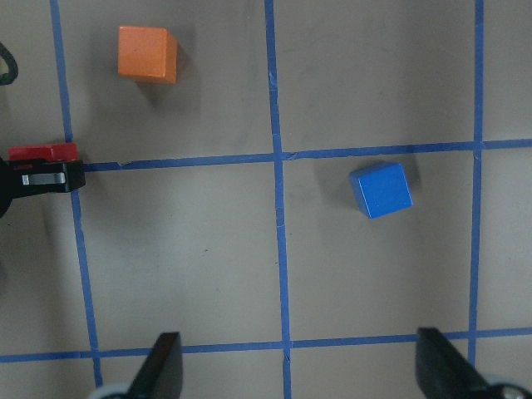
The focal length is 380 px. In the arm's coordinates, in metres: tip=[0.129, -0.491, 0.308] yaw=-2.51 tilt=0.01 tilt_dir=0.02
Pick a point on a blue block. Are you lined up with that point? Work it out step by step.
Blue block: at (379, 184)
Where the gripper would land: (281, 225)
Gap right in the picture ≈ 0.106 m
Gap up in the picture ≈ 0.050 m
Picture right, in the arm's axes = (cos(yaw), sin(yaw)) = (cos(-2.51), sin(-2.51)) = (-0.807, -0.590)
Picture up, in the arm's axes = (-sin(yaw), cos(yaw)) = (0.590, -0.807)
Move = gap right · picture right + gap up · picture up = 0.106 · (-0.807, -0.590) + 0.050 · (0.590, -0.807) = (-0.056, -0.103) m
New position = tip + move = (0.129, -0.491) + (-0.056, -0.103) = (0.073, -0.594) m
Distance to move = √((-0.056)² + (-0.103)²) = 0.117 m
Lined up (within 0.02 m)? 0.117 ≥ 0.02, so no
